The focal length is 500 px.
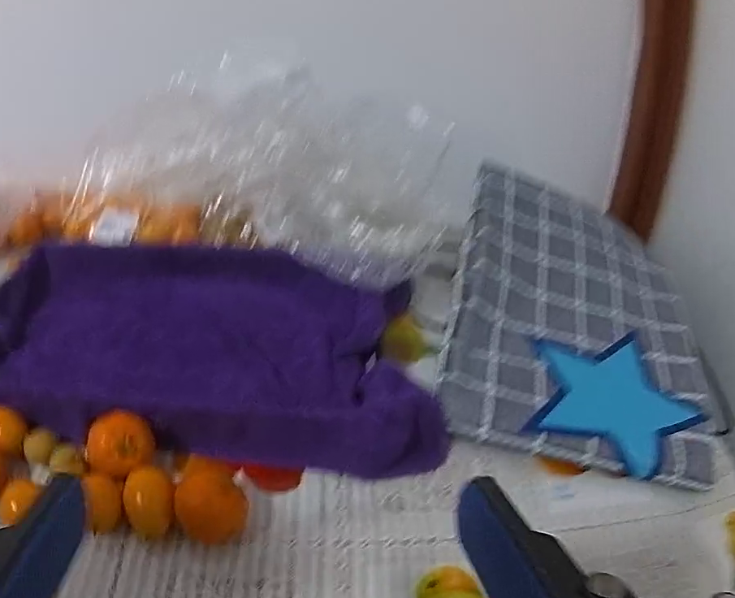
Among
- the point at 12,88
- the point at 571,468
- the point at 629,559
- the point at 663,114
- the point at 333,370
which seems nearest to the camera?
the point at 629,559

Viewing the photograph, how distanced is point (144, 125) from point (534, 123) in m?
0.479

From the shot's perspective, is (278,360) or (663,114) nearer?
(278,360)

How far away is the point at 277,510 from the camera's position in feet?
0.887

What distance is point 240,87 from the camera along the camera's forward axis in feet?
1.758

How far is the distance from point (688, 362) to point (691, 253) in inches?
8.84

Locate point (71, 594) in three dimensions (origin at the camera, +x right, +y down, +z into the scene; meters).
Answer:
(-0.150, 0.156, 0.195)

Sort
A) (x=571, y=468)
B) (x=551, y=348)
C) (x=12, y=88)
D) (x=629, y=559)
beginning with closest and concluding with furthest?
1. (x=629, y=559)
2. (x=571, y=468)
3. (x=551, y=348)
4. (x=12, y=88)

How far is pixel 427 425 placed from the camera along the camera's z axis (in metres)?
0.310

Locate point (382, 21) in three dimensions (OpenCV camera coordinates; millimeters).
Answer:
(31, -322, 521)

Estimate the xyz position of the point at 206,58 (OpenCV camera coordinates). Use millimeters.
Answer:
(-175, -286, 518)

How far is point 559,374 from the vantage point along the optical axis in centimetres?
37.3

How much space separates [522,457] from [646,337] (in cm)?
18.8

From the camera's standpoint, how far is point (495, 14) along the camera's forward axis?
524mm

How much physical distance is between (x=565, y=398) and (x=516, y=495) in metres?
0.089

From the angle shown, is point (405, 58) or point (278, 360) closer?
point (278, 360)

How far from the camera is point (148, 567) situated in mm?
222

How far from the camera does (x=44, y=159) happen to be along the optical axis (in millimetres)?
546

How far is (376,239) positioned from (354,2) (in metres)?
0.290

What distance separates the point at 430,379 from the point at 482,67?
39.9cm

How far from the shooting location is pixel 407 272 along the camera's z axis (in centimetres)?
42.3

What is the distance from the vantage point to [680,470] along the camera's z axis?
0.978 feet

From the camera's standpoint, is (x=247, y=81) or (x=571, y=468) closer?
(x=571, y=468)
